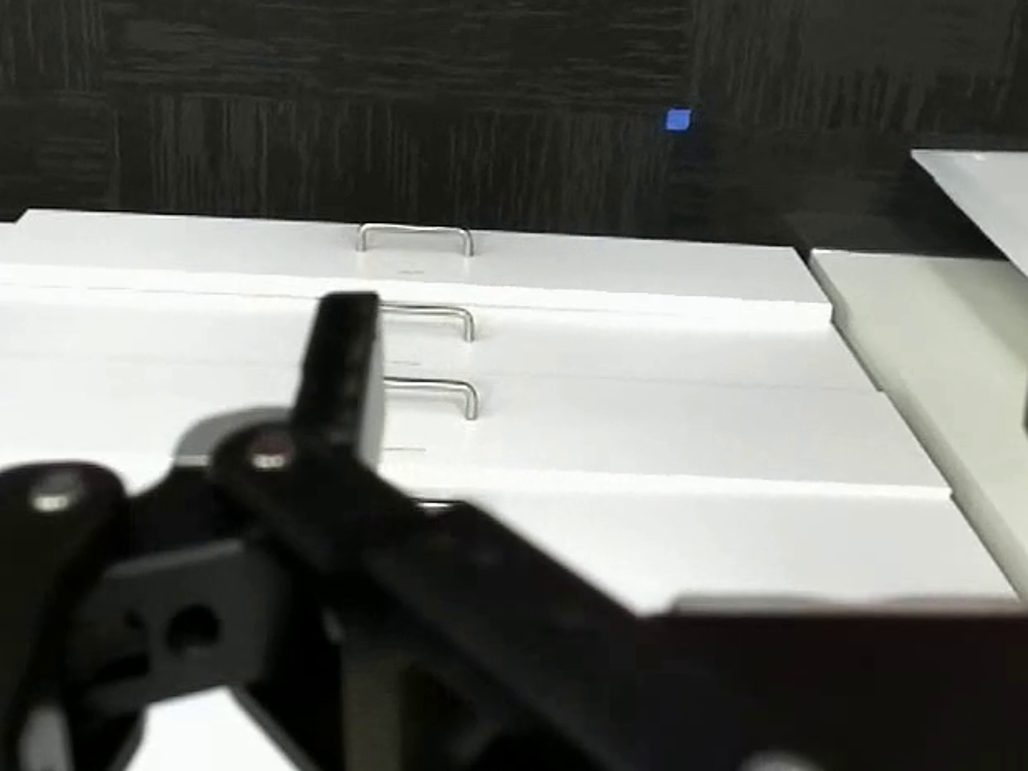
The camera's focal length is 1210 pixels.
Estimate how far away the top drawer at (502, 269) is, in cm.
114.3
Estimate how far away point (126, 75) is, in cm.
130.5
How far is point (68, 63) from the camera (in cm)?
130.0
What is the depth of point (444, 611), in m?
0.09
